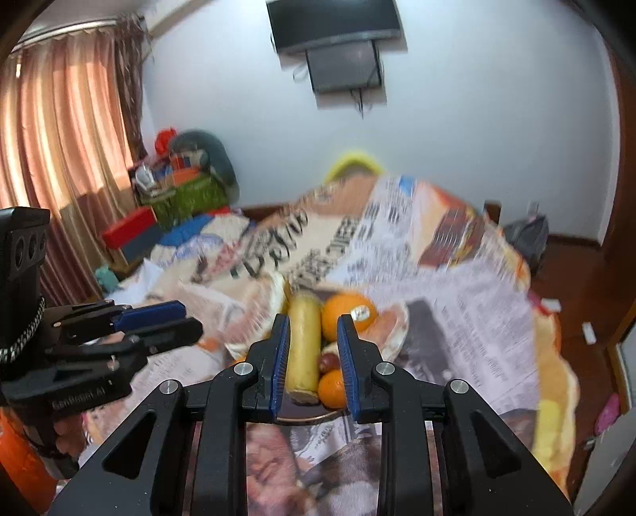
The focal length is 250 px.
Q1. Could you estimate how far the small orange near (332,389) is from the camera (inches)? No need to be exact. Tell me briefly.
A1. From the lens, the small orange near (332,389) is about 8 inches away.

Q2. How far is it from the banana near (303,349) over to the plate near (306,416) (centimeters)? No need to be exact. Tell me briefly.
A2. From the banana near (303,349) to the plate near (306,416) it is 7 centimeters.

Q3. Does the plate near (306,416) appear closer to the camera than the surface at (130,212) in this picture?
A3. yes

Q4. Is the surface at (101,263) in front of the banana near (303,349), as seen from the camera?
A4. no

